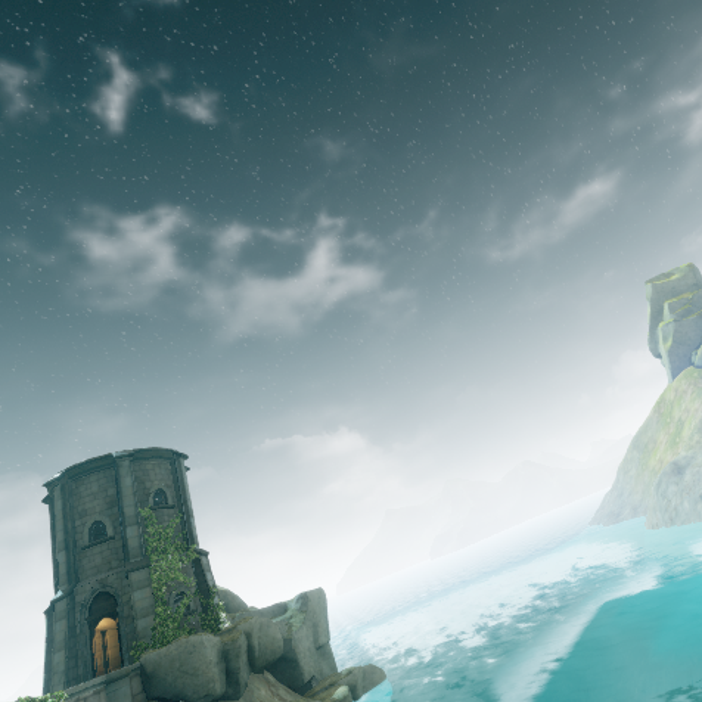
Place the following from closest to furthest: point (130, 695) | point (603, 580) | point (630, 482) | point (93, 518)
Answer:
point (130, 695), point (93, 518), point (603, 580), point (630, 482)

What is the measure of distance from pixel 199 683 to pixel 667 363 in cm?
6081

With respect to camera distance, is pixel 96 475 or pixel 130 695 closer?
pixel 130 695

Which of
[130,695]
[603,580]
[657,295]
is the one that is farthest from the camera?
[657,295]

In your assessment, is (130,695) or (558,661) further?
(558,661)

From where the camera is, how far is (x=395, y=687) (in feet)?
174

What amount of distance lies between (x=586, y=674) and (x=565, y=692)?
5.91ft

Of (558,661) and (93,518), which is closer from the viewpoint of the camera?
(93,518)

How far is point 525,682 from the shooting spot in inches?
1285

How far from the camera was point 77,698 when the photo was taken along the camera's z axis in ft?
54.6

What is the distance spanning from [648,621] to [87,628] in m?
32.6

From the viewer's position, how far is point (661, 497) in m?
35.8

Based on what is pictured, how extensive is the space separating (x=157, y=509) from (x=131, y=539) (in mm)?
1963

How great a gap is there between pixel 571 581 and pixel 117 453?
49.0m

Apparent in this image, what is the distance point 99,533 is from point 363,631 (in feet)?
205

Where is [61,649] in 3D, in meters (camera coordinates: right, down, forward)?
(-12.42, 12.93, 21.92)

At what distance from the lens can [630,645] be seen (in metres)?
29.4

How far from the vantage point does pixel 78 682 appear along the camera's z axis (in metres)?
21.7

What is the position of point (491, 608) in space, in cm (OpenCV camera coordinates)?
(1836, 3300, 6041)

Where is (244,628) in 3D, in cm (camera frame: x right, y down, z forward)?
(-496, 1325, 2341)

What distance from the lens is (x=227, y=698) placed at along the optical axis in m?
21.0

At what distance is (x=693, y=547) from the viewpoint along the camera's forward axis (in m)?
30.3

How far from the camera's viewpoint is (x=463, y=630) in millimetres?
58986
